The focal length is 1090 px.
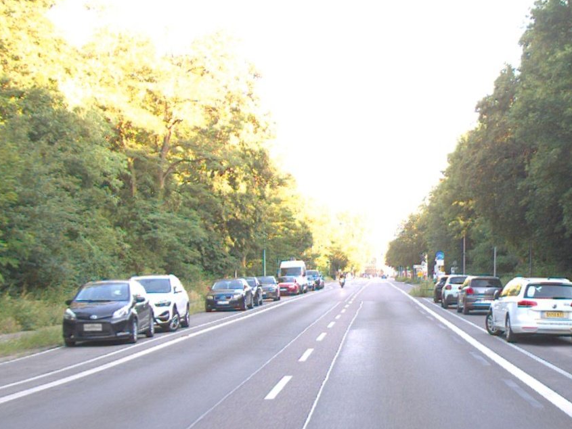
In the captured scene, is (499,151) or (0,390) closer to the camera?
(0,390)

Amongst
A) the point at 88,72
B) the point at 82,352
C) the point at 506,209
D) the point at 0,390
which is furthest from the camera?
the point at 88,72

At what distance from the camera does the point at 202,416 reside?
1215 cm

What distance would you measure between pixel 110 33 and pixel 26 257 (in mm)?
32517

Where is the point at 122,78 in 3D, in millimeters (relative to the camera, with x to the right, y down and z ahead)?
(-9615, -7647, 67000)

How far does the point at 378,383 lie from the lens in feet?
50.0

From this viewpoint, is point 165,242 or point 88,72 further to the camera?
point 165,242

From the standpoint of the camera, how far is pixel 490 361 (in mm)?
19169

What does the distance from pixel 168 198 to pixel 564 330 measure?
53.7m

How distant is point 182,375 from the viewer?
17585mm

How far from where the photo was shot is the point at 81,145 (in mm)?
52869

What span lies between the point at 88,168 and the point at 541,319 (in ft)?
106

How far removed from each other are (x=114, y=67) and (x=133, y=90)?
10.4 ft

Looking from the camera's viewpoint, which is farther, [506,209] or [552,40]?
[506,209]

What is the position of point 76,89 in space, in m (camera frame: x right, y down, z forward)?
(-10.57, -6.02, 57.50)

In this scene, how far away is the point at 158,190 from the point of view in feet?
234

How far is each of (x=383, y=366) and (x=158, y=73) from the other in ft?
170

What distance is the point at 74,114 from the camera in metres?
54.7

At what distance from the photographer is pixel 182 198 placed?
252 ft

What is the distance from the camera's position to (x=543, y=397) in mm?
13628

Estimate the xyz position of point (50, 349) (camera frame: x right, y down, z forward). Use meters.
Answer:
(-5.71, 3.16, 27.32)

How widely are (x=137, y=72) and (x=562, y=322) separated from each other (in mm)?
49072

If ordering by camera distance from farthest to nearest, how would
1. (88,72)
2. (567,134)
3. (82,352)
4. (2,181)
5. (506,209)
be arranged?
1. (88,72)
2. (506,209)
3. (567,134)
4. (2,181)
5. (82,352)
